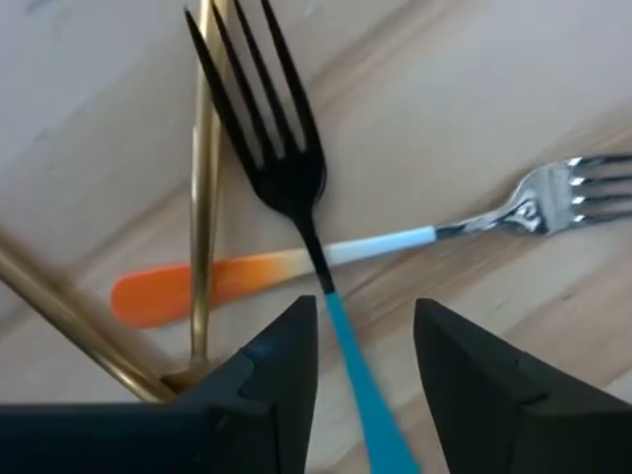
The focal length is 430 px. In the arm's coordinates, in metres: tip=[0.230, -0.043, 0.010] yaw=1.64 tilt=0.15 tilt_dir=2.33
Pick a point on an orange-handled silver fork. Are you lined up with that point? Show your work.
Orange-handled silver fork: pixel (339, 253)
Going straight down, the gripper lands at: (354, 286)
Offset right in the picture: about -0.005 m
Offset up in the picture: about 0.011 m
Picture right, in the arm's axes = (cos(yaw), sin(yaw)) = (cos(1.64), sin(1.64)) = (-0.069, 0.998)
Picture up, in the arm's axes = (-sin(yaw), cos(yaw)) = (-0.998, -0.069)
Move = offset right * picture right + offset up * picture up = -0.005 * (-0.069, 0.998) + 0.011 * (-0.998, -0.069) = (-0.011, -0.006) m
New position = tip + move = (0.230, -0.043) + (-0.011, -0.006) = (0.219, -0.049) m
Length of the move = sqrt((-0.011)^2 + (-0.006)^2) = 0.013 m
Lined up (within 0.02 m)? 0.013 < 0.02, so yes
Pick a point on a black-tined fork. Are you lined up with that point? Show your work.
Black-tined fork: pixel (291, 179)
Going straight down, the gripper lands at: (354, 286)
Offset right in the picture: about -0.018 m
Offset up in the picture: about 0.033 m
Picture right, in the arm's axes = (cos(yaw), sin(yaw)) = (cos(1.64), sin(1.64)) = (-0.069, 0.998)
Picture up, in the arm's axes = (-sin(yaw), cos(yaw)) = (-0.998, -0.069)
Move = offset right * picture right + offset up * picture up = -0.018 * (-0.069, 0.998) + 0.033 * (-0.998, -0.069) = (-0.032, -0.020) m
New position = tip + move = (0.230, -0.043) + (-0.032, -0.020) = (0.198, -0.063) m
Length of the move = sqrt((-0.032)^2 + (-0.020)^2) = 0.038 m
Lined up (within 0.02 m)? 0.038 >= 0.02, so no
